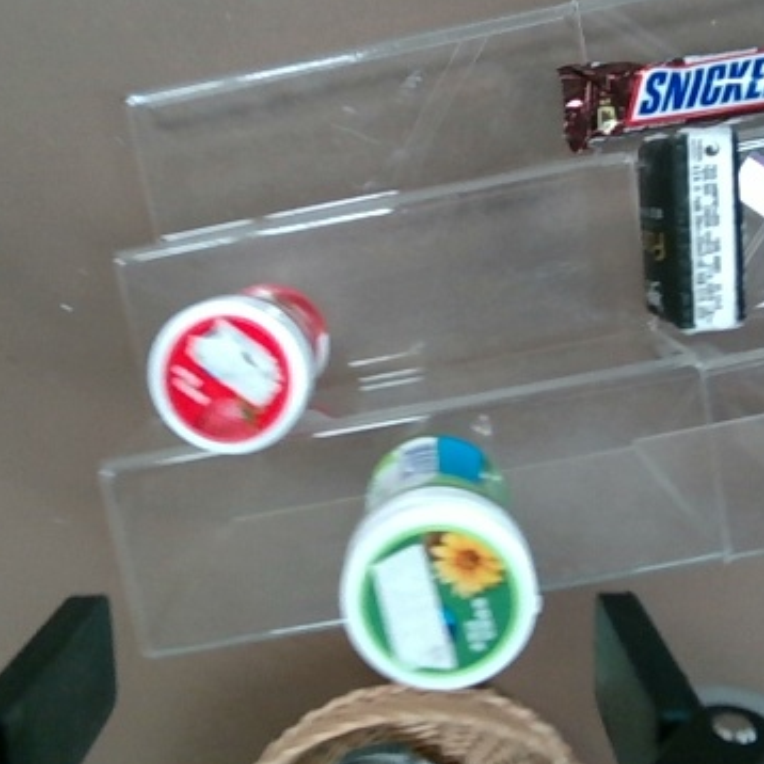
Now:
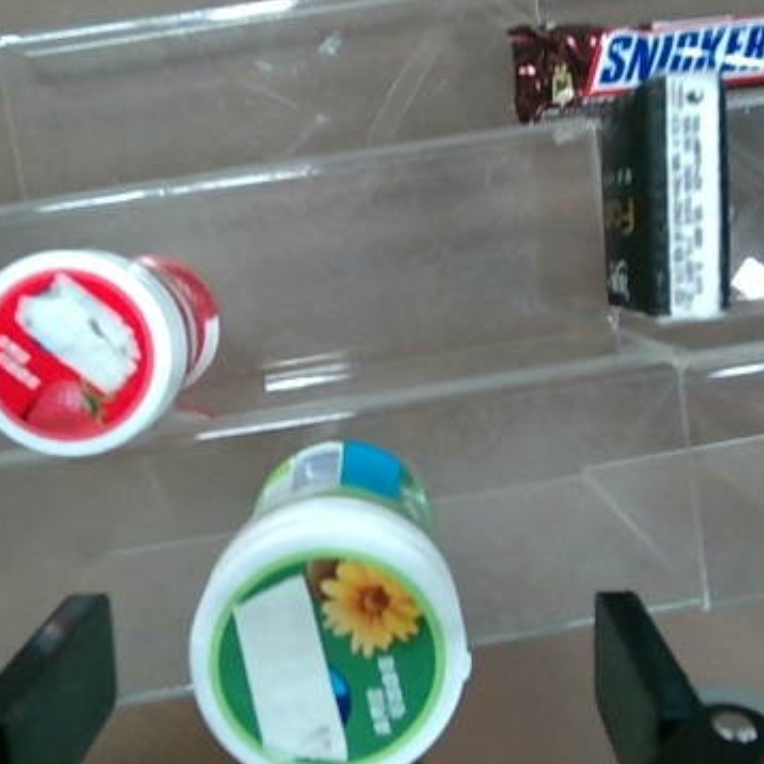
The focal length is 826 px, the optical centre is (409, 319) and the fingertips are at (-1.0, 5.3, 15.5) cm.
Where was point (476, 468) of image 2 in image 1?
[540, 453]
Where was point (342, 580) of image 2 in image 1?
[447, 546]
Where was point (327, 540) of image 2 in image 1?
[435, 519]
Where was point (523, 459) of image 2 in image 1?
[577, 444]
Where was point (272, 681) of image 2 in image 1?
[401, 615]
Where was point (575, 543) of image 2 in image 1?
[619, 511]
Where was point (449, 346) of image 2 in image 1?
[515, 349]
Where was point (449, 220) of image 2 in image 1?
[512, 245]
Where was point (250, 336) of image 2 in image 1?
[352, 344]
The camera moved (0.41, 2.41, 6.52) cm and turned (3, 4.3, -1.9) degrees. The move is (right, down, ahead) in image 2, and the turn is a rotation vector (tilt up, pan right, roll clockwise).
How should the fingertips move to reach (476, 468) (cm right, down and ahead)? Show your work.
Same point in image 1: (540, 453)
Lens distortion: small
With the camera's turn undone = (540, 453) rotated by (-3, -4.3, 1.9) degrees = (473, 500)
Shift in y = 500 − 468 = 32 px
Pixels from centre = 500 − 319 = 181 px
Depth = (focal length × move down − pixels from centre × move ahead) ÷ shift = (826 × 2.41 − 181 × 6.52) ÷ 32 = (1990.66 − 1180.12) ÷ 32 = 810.54 ÷ 32 = 25.3 cm
Right of the camera = (x − centre x) × depth ÷ focal length = (476 − 409) × 25.3 ÷ 826 = 2.1 cm
Down from the camera = (y − centre y) × depth ÷ focal length = (468 − 319) × 25.3 ÷ 826 = 4.6 cm
Offset = (right, down, depth) − fingertips = (2.1, 4.6, 25.3) − (-1.0, 5.3, 15.5) = (3.1, -0.7, 9.8) cm
Is that point where the fingertips would close? no
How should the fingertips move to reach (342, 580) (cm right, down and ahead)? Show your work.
Same point in image 1: (447, 546)
Lens distortion: small
With the camera's turn undone = (447, 546) rotated by (-3, -4.3, 1.9) degrees = (377, 593)
Shift in x = 377 − 342 = 35 px
Pixels from centre = 377 − 409 = -32 px
Depth = (focal length × move right − pixels from centre × move ahead) ÷ shift = (826 × 0.41 − (-32) × 6.52) ÷ 35 = (338.66 − (-208.64)) ÷ 35 = 547.3 ÷ 35 = 15.6 cm
Right of the camera = (x − centre x) × depth ÷ focal length = (342 − 409) × 15.6 ÷ 826 = -1.3 cm
Down from the camera = (y − centre y) × depth ÷ focal length = (580 − 319) × 15.6 ÷ 826 = 4.9 cm
Offset = (right, down, depth) − fingertips = (-1.3, 4.9, 15.6) − (-1.0, 5.3, 15.5) = (-0.3, -0.4, 0.1) cm
Is that point where the fingertips would close? yes
